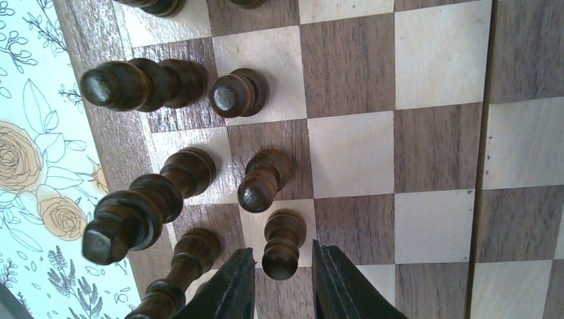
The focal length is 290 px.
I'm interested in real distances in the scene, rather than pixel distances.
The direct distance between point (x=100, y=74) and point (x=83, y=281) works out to 15.6 cm.
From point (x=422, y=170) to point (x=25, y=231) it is 20.5 cm.
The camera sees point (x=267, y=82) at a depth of 9.8 cm.
